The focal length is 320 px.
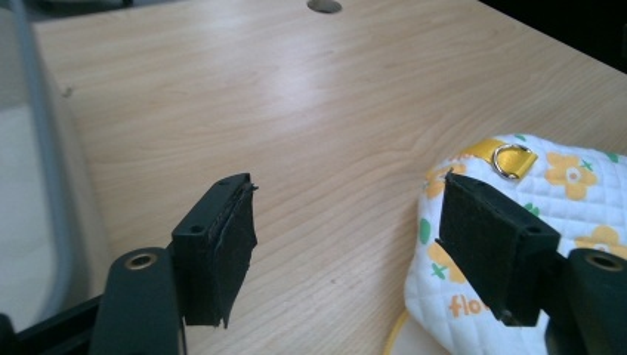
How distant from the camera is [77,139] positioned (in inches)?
9.44

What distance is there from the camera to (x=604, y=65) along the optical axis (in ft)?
1.332

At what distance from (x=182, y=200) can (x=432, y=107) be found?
245 millimetres

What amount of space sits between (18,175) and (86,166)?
0.135 feet

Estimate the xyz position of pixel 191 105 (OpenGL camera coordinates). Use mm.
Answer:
(-108, 64, -286)

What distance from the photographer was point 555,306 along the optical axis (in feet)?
0.211

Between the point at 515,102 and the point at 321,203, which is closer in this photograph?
the point at 321,203

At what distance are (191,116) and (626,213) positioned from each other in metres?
0.310

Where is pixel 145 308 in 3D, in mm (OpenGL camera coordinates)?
(-28, -22, -53)

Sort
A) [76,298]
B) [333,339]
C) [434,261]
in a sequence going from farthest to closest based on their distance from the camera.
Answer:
1. [333,339]
2. [434,261]
3. [76,298]

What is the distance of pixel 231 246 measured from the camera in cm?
7.9

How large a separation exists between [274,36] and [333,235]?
0.265 m

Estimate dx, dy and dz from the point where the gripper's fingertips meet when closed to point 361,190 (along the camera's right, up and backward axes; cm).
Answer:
(2.7, -0.3, -13.1)

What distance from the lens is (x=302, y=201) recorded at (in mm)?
231

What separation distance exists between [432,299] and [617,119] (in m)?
0.346

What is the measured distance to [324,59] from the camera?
1.157ft

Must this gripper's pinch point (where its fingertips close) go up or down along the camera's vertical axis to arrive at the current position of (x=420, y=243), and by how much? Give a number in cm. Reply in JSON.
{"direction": "down", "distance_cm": 2.7}

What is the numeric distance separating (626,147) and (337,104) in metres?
0.280

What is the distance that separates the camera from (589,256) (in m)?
0.062

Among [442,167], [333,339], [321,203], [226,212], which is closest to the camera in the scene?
[226,212]

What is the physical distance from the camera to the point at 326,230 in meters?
0.219

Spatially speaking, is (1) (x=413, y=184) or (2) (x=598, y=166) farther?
(1) (x=413, y=184)

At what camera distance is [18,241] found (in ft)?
0.628

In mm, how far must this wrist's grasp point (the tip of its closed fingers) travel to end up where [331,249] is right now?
106

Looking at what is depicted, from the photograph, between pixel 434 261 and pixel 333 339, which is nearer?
pixel 434 261

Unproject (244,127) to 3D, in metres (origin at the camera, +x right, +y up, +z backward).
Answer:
(-0.058, 0.042, -0.274)

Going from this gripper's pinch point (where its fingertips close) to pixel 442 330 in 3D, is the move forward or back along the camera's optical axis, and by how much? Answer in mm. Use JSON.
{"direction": "forward", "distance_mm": 29}
